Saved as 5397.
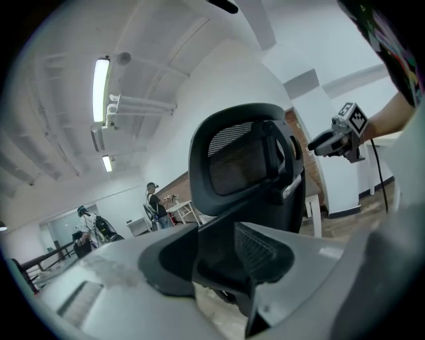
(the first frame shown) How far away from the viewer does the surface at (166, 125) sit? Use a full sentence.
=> Relative to the camera, the surface at (166, 125) sits at a depth of 2.23 m.
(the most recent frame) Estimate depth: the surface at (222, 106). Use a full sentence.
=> Along the camera's viewing axis, the surface at (222, 106) is 1.34 m out.
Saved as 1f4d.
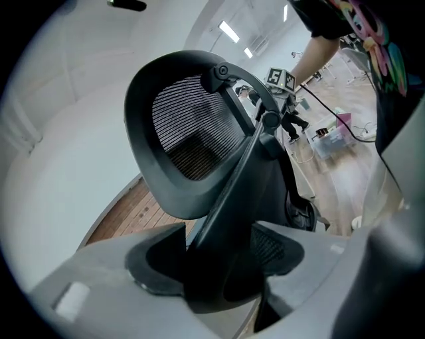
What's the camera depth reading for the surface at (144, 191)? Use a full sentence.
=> The image puts the surface at (144, 191) at a depth of 0.80 m.
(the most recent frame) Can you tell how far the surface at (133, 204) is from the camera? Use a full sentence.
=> The distance from the camera to the surface at (133, 204) comes out to 0.72 m.
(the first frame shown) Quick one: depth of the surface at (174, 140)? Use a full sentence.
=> The camera depth at the surface at (174, 140) is 2.20 m.
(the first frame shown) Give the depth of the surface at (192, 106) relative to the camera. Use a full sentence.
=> The range from the camera to the surface at (192, 106) is 1.65 m.
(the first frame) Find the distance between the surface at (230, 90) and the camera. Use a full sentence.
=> The surface at (230, 90) appears at a camera distance of 1.19 m.
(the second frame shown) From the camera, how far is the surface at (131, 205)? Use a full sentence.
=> Seen from the camera, the surface at (131, 205) lies at a depth of 0.71 m.
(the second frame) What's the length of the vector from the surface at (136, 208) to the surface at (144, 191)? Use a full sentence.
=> The segment joining the surface at (136, 208) and the surface at (144, 191) has a length of 0.17 m.
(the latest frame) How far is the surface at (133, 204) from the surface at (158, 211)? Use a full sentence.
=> The distance from the surface at (133, 204) to the surface at (158, 211) is 0.24 m.
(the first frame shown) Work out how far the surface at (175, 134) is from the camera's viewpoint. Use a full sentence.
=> The image puts the surface at (175, 134) at a depth of 2.14 m.
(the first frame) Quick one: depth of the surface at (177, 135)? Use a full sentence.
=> The distance from the camera to the surface at (177, 135) comes out to 2.10 m.
